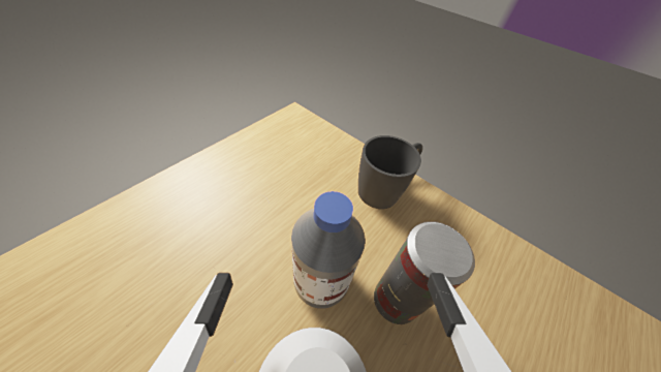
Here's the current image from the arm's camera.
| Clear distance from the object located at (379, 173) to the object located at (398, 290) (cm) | 9.6 centimetres |
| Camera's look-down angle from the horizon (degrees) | 50° |
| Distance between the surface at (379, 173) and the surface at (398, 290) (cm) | 14.3 centimetres |
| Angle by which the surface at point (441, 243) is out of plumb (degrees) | 90° |
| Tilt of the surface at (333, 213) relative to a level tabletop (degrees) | 0° |
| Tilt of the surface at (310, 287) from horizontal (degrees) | 90° |
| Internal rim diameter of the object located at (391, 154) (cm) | 7.2 centimetres |
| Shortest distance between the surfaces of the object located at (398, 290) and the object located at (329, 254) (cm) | 3.0 centimetres |
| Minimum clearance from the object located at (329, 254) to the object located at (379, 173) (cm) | 9.1 centimetres |
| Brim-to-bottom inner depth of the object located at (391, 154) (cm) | 7.9 centimetres |
